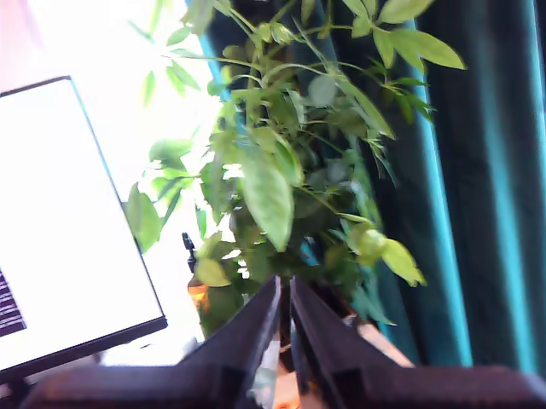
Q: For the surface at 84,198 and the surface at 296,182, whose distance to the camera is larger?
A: the surface at 84,198
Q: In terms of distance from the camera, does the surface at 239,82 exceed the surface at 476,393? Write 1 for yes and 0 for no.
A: 1
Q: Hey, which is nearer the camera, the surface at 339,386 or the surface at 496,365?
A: the surface at 339,386
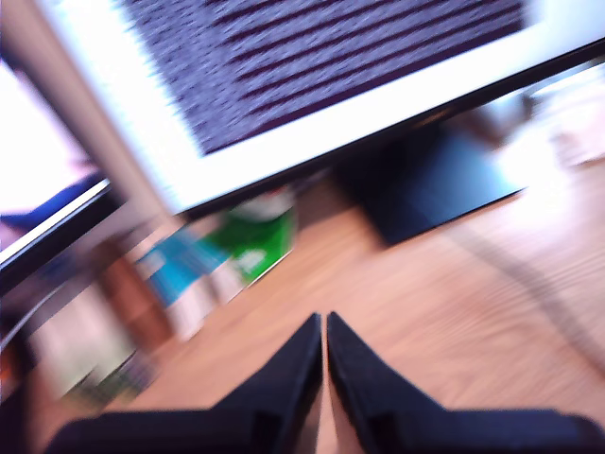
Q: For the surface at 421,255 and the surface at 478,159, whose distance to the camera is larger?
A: the surface at 478,159
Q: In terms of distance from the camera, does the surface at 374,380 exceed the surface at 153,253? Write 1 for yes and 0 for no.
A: 0
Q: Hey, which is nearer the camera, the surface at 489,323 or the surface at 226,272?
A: the surface at 489,323
